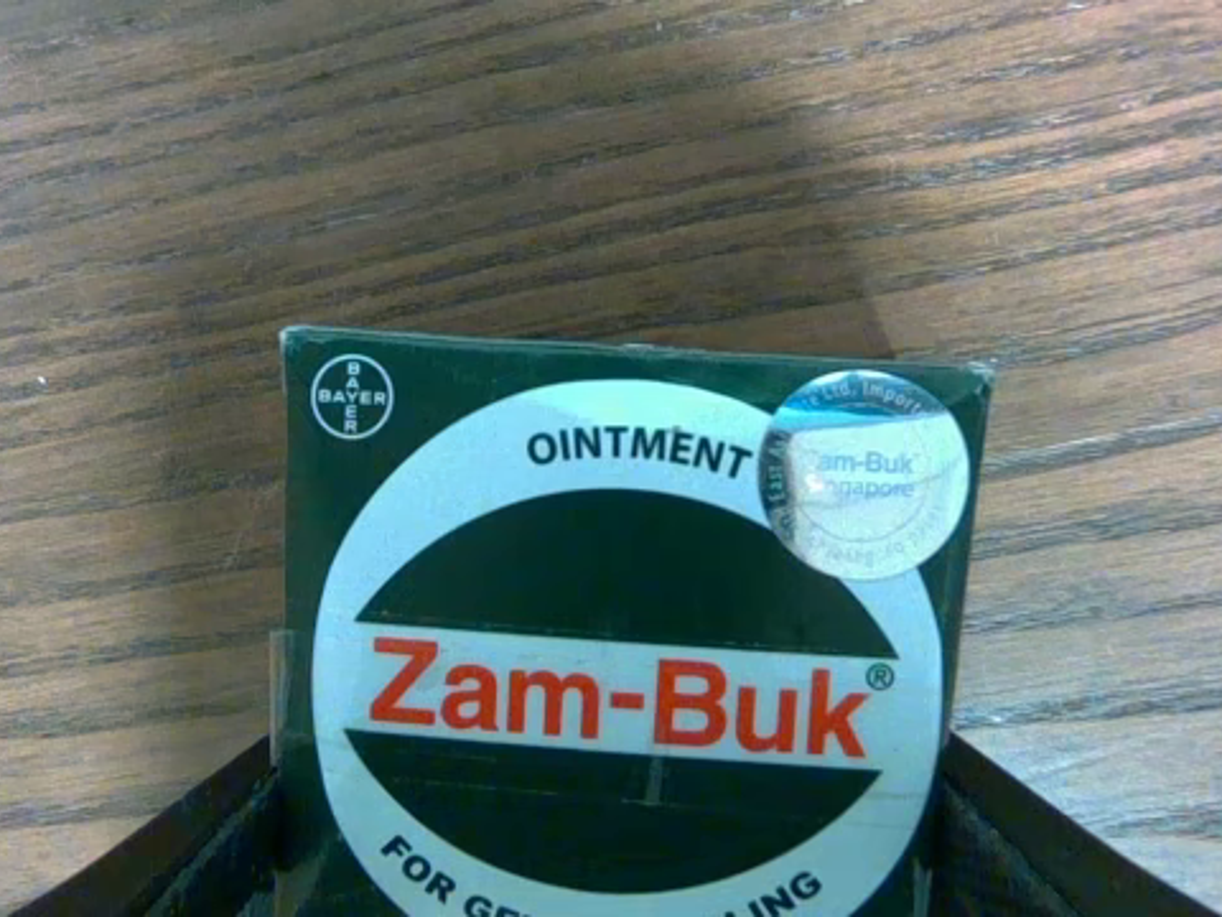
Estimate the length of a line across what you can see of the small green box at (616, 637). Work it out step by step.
Physical size ~ 5.7 cm
Edge pixels: (287, 618), (953, 658)
Size in pixels = sqrt((953 - 287)**2 + (658 - 618)**2) = 667 px
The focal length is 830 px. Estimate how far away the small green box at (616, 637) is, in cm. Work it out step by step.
Distance = focal length * physical size / size in pixels = 830 * 5.7 / 667 = 7.1 cm
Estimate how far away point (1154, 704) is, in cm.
9.6
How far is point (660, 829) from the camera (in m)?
0.07
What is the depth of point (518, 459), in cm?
7.0
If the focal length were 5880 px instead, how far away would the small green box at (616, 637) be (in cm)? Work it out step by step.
Distance = focal length * physical size / size in pixels = 5880 * 5.7 / 667 = 50.2 cm
